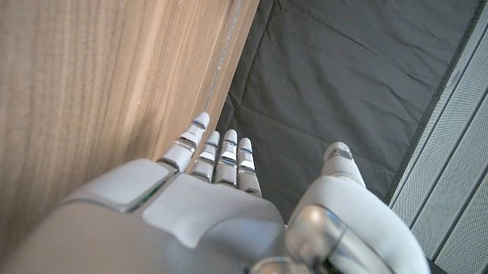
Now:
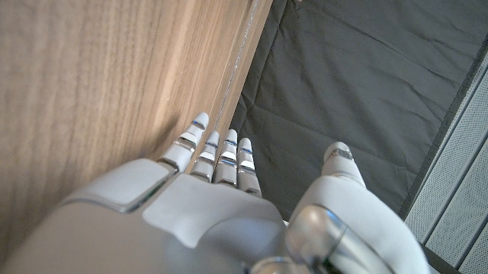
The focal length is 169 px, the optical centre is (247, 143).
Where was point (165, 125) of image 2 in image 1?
[138, 127]
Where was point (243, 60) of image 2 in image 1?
[228, 61]
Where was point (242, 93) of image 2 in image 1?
[229, 93]
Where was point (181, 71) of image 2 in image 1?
[152, 75]
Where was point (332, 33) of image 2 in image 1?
[317, 36]
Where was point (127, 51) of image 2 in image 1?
[87, 59]
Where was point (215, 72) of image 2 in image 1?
[194, 74]
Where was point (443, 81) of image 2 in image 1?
[420, 84]
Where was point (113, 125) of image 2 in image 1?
[76, 130]
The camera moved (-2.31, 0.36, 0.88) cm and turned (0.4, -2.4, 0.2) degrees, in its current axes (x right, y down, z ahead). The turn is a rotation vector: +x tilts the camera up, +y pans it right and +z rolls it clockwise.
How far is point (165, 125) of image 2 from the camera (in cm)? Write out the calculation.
Match in image 1: (138, 127)
Lens distortion: small
With the camera's turn undone = (138, 127) rotated by (-0.4, 2.4, -0.2) degrees = (148, 129)
Disparity in x = 148 - 165 = -17 px
Pixels from centre = 148 - 247 = -99 px
Depth = (focal length * move right - pixels from centre * move ahead) / disparity = (169 * (-2.31) - (-99) * 0.88) / (-17) = (-390.39 - (-87.12)) / (-17) = -303.27 / (-17) = 17.8 cm
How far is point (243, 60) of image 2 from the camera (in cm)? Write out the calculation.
Match in image 1: (228, 61)
Lens distortion: small, but non-square pixels can throw off triangulation
Depth by eye: about 46.0 cm
